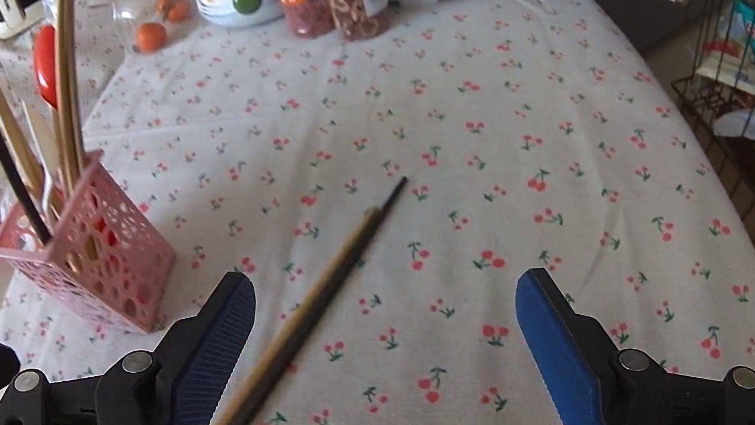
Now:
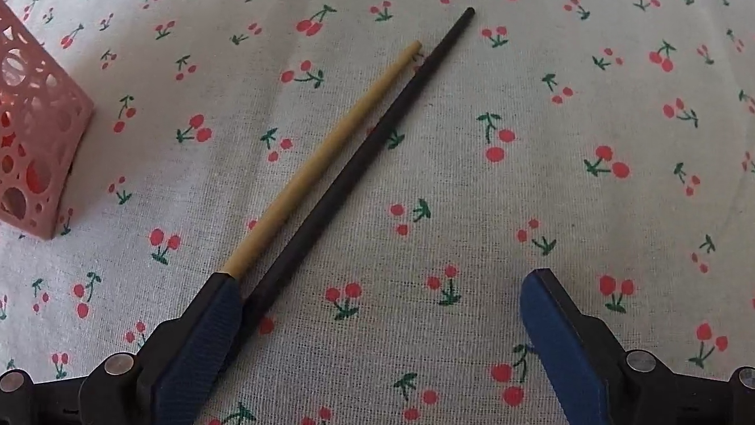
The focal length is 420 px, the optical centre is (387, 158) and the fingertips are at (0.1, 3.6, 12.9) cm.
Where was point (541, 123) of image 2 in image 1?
[446, 243]
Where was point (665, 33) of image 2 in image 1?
[542, 163]
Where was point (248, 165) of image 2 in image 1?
[278, 283]
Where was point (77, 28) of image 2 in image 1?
[150, 198]
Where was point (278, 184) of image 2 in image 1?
[297, 293]
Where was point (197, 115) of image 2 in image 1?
[246, 257]
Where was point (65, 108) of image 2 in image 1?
[158, 252]
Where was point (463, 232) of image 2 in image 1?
[399, 309]
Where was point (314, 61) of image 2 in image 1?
[312, 222]
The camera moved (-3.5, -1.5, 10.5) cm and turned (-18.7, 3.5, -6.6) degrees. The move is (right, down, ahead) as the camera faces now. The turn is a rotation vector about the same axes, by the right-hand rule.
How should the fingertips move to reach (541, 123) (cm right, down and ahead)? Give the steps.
Same point in image 1: (446, 243)
Lens distortion: small
With the camera's turn undone = (446, 243) rotated by (18.7, -3.5, 6.6) degrees = (417, 109)
Shift in x = 417 − 541 = -124 px
Pixels from centre = 417 − 387 = 30 px
Depth = (focal length × move right − pixels from centre × move ahead) / shift = (420 × (-3.5) − 30 × 10.5) / (-124) = (-1470 − 315) / (-124) = -1785 / (-124) = 14.4 cm
Right of the camera ≈ 5.6 cm
Down from the camera ≈ -1.3 cm
From the fingertips = (right, down, depth) − fingertips = (5.6, -1.3, 14.4) − (0.1, 3.6, 12.9) = (5.5, -4.9, 1.5) cm
Would closing now pinch that exact spot? no
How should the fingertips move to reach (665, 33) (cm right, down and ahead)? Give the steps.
Same point in image 1: (542, 163)
Lens distortion: too large to triangulate
Depth by eye ≈ 15.5 cm
Right of the camera ≈ 12.7 cm
Down from the camera ≈ -5.7 cm
From the fingertips = (right, down, depth) − fingertips = (12.7, -5.7, 15.5) − (0.1, 3.6, 12.9) = (12.6, -9.3, 2.6) cm
Would closing now pinch that exact spot? no
